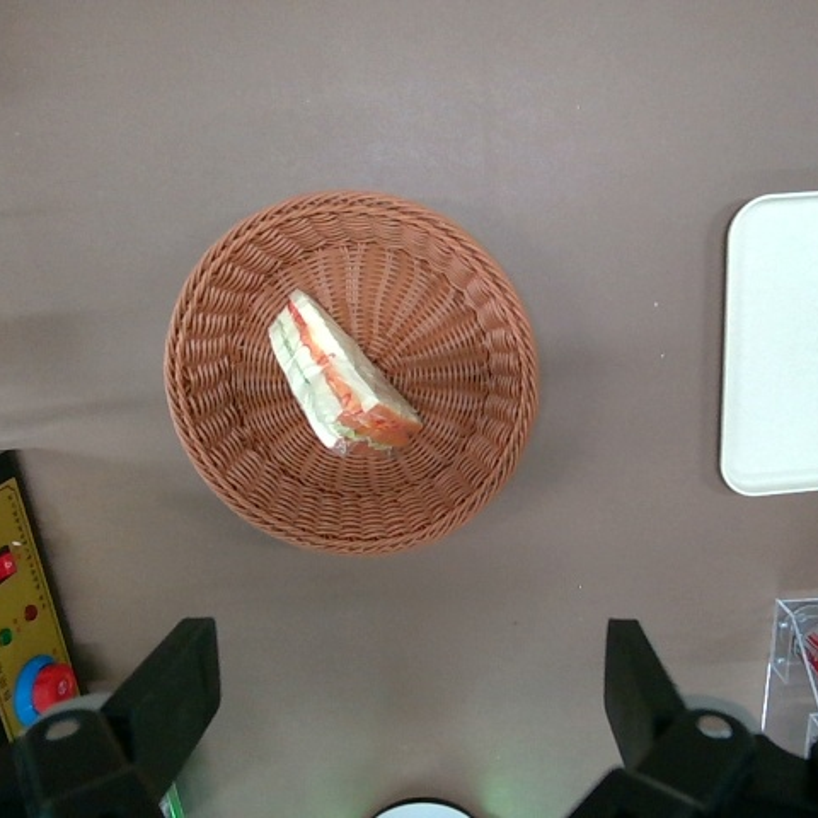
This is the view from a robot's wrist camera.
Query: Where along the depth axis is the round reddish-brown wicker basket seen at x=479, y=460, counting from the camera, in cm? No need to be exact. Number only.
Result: 56
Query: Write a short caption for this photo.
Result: Wrapped sandwich in a round woven basket
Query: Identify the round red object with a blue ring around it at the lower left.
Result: It looks like a red push button, possibly an emergency stop, on a yellow panel.
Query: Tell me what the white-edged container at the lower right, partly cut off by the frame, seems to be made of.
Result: Clear plastic or acrylic
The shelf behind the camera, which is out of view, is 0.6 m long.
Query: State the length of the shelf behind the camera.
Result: 0.6 m
